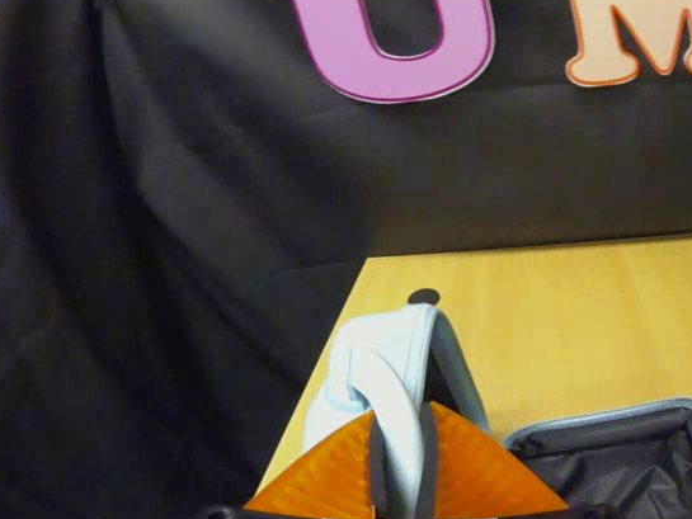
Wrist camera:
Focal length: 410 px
Of the point at x=272, y=91 and the point at x=437, y=452, the one farther from the camera is the point at x=272, y=91.
Relative to the camera, the point at x=349, y=489 sits at a depth of eighty-nine millimetres.
The 3D distance between the point at x=290, y=103 and the point at x=349, y=489 comes to six hundred fifty-two millimetres.
The range from the camera to the point at x=178, y=47 is five hundred eighty-nine millimetres.
From the viewpoint of this photo, the point at x=159, y=300 is eight hundred twenty-two millimetres away.
